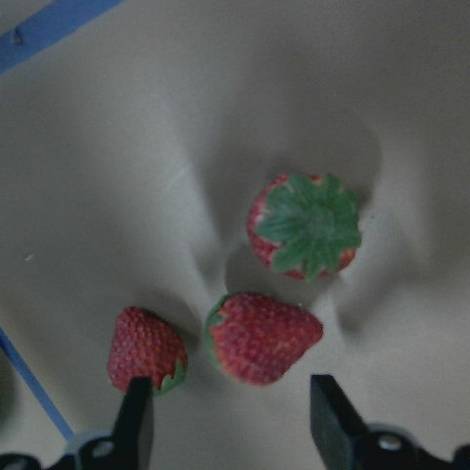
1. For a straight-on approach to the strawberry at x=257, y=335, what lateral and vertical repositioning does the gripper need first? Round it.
Right 1 cm / up 3 cm
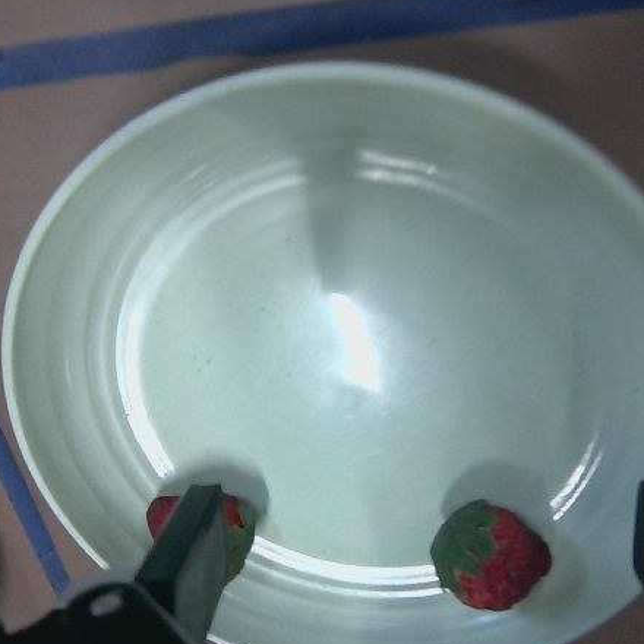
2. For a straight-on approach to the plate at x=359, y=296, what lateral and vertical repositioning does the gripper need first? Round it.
Left 2 cm / up 4 cm
